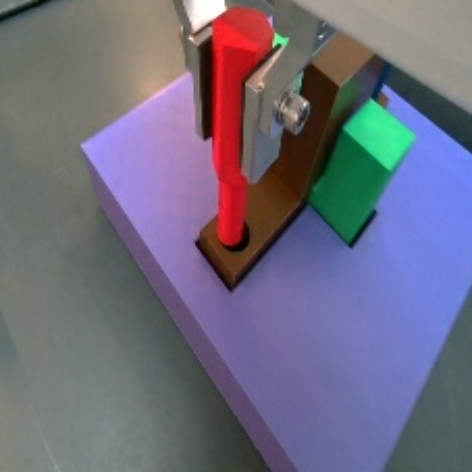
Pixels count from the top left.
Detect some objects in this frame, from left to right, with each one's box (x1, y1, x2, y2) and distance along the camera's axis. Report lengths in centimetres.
brown L-shaped block: [198, 33, 385, 289]; 15.6 cm
green rectangular block: [310, 100, 416, 243]; 17.3 cm

